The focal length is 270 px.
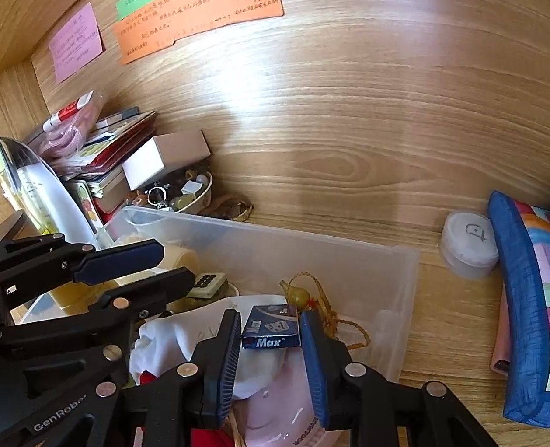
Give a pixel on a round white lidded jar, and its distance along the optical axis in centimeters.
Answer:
(469, 247), 19.1 centimeters

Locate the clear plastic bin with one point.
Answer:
[399,269]

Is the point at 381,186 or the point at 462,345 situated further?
the point at 381,186

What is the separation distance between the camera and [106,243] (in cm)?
22.4

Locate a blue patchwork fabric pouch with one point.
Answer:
[544, 312]

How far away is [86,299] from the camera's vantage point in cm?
14.3

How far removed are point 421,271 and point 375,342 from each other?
0.298ft

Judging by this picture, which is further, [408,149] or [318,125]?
[318,125]

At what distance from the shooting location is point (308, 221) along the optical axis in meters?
0.29

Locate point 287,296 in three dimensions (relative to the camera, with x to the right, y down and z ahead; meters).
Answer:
(0.009, 0.053, 0.190)

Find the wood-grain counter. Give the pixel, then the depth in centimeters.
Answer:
[360, 159], 24.4 centimeters

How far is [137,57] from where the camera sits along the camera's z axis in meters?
0.25

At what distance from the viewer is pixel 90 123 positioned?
251 mm

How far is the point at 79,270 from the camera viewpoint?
118mm

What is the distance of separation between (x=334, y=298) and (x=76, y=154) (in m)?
0.31

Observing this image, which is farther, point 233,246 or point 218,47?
point 218,47

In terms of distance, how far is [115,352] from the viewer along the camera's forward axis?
78mm

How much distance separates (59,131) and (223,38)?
23.1cm

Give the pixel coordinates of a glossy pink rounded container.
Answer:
(286,417)

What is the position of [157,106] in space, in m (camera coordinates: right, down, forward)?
(-0.142, -0.147, 0.289)

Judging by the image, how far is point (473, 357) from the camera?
0.463 feet

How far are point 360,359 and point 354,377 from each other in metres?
0.11
